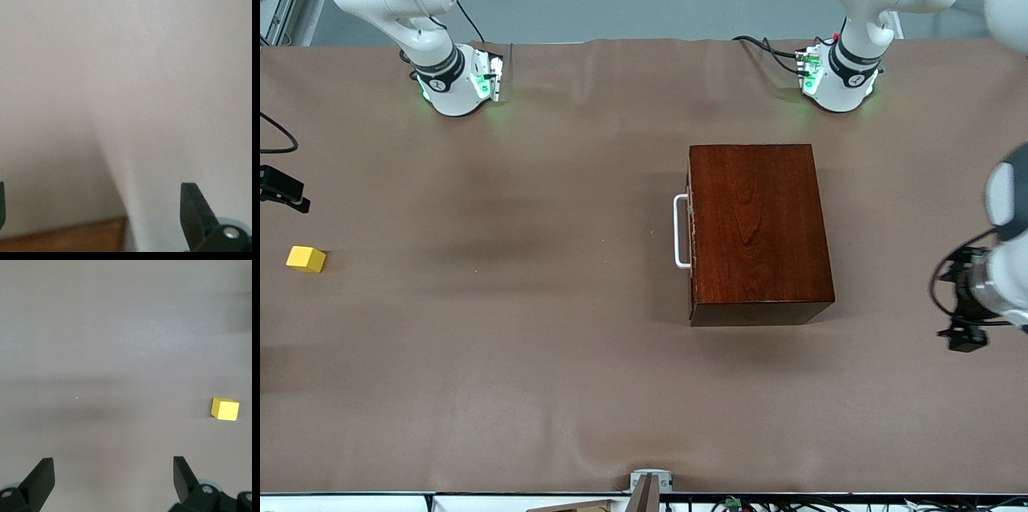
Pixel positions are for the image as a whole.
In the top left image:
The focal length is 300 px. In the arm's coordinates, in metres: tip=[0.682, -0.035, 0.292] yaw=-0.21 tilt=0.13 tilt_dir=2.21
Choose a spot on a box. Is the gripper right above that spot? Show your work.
Box: at (93, 194)
Where the gripper would land: (124, 124)
Gap right in the image: about -0.051 m
Gap up in the image: about -0.110 m
Image right, in the arm's axes = (cos(yaw), sin(yaw)) = (cos(-0.21), sin(-0.21)) = (0.978, -0.208)
Image up, in the arm's axes = (-sin(yaw), cos(yaw)) = (0.208, 0.978)
Move = gap right * image right + gap up * image up = -0.051 * (0.978, -0.208) + (-0.110) * (0.208, 0.978) = (-0.073, -0.097) m
Target = tip + move = (0.682, -0.035) + (-0.073, -0.097) = (0.609, -0.132) m
Length of the move = sqrt((-0.073)^2 + (-0.097)^2) = 0.121 m
Lined up (within 0.02 m)? 0.121 >= 0.02, so no
